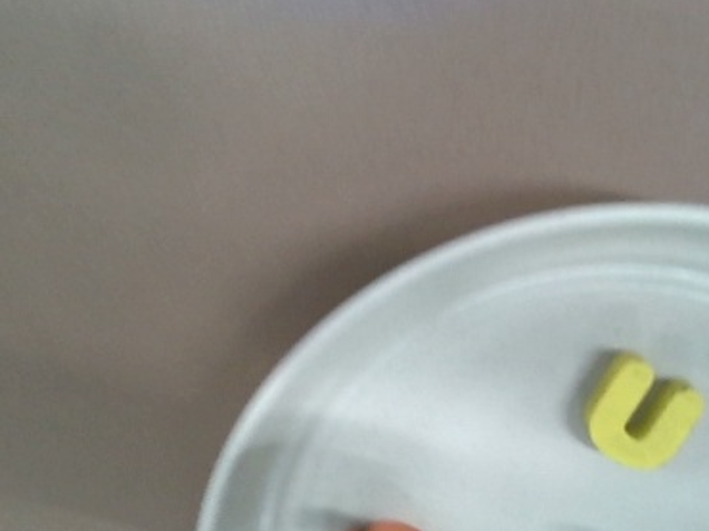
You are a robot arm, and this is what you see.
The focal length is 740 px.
how far apart the spot at pixel column 583, row 234 and the spot at pixel column 133, row 257
Answer in centimetres. 10.5 centimeters
does the spot at pixel column 583, row 234 sit further than 8.7 centimeters away from the lens
True or false? True
Tell me how far into the scene the spot at pixel column 146, row 503 sits, measured from the camera. Answer in centimetres. 19.7 centimeters
Which sits in front relative to the camera, the spot at pixel column 685, row 213 or the spot at pixel column 133, row 257? The spot at pixel column 685, row 213
